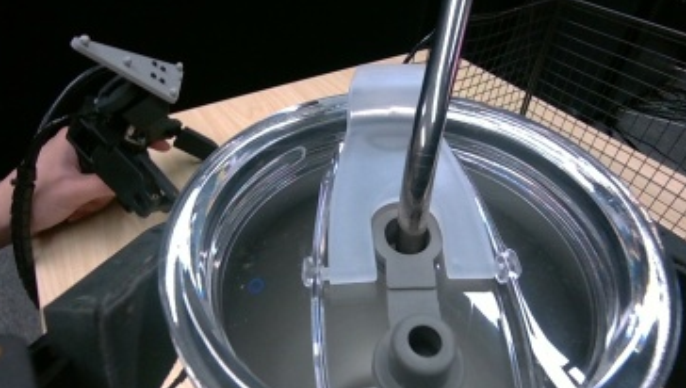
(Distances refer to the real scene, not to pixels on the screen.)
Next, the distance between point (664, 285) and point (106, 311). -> 8.6 centimetres
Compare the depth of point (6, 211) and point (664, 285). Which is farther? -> point (6, 211)
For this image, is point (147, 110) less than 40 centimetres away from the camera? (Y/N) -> Y
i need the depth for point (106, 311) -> 5.7 centimetres
